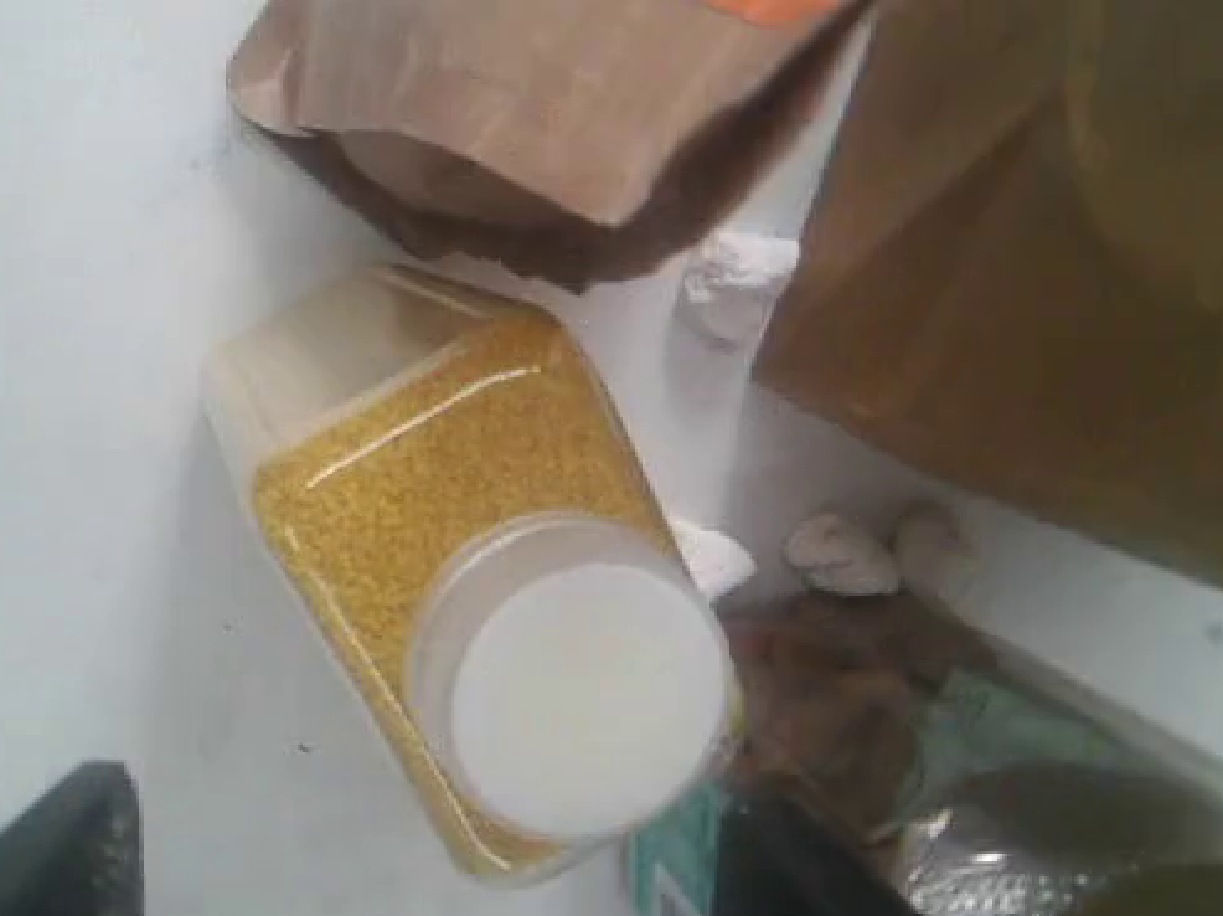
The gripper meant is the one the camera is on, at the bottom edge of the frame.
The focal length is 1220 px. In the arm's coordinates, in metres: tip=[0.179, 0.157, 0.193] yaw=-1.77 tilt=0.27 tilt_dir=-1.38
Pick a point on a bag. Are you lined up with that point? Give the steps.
Bag: at (1035, 274)
Going straight down, the gripper lands at: (331, 670)
Gap right in the image ≈ 0.146 m
Gap up in the image ≈ 0.054 m
Image right, in the arm's axes = (cos(yaw), sin(yaw)) = (cos(-1.77), sin(-1.77)) = (-0.198, -0.980)
Image up, in the arm's axes = (-sin(yaw), cos(yaw)) = (0.980, -0.198)
Move = gap right × image right + gap up × image up = 0.146 × (-0.198, -0.980) + 0.054 × (0.980, -0.198) = (0.024, -0.154) m
Goal = tip + move = (0.179, 0.157) + (0.024, -0.154) = (0.203, 0.003) m
Length of the move = √(0.024² + (-0.154)²) = 0.156 m
Lined up (within 0.02 m)? 0.156 ≥ 0.02, so no
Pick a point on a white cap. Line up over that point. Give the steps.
White cap: at (586, 693)
Going straight down, the gripper lands at: (331, 670)
Gap right in the image ≈ 0.026 m
Gap up in the image ≈ 0.005 m
Image right, in the arm's axes = (cos(yaw), sin(yaw)) = (cos(-1.77), sin(-1.77)) = (-0.198, -0.980)
Image up, in the arm's axes = (-sin(yaw), cos(yaw)) = (0.980, -0.198)
Move = gap right × image right + gap up × image up = 0.026 × (-0.198, -0.980) + 0.005 × (0.980, -0.198) = (0.000, -0.026) m
Goal = tip + move = (0.179, 0.157) + (0.000, -0.026) = (0.179, 0.131) m
Length of the move = √(0.000² + (-0.026)²) = 0.026 m
Lined up before moving (within 0.02 m)? 0.026 ≥ 0.02, so no
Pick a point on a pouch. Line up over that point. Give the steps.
Pouch: at (517, 122)
Going straight down, the gripper lands at: (331, 670)
Gap right in the image ≈ 0.022 m
Gap up in the image ≈ 0.073 m
Image right, in the arm's axes = (cos(yaw), sin(yaw)) = (cos(-1.77), sin(-1.77)) = (-0.198, -0.980)
Image up, in the arm's axes = (-sin(yaw), cos(yaw)) = (0.980, -0.198)
Move = gap right × image right + gap up × image up = 0.022 × (-0.198, -0.980) + 0.073 × (0.980, -0.198) = (0.067, -0.036) m
Goal = tip + move = (0.179, 0.157) + (0.067, -0.036) = (0.246, 0.121) m
Length of the move = √(0.067² + (-0.036)²) = 0.076 m
Lined up before moving (within 0.02 m)? 0.076 ≥ 0.02, so no
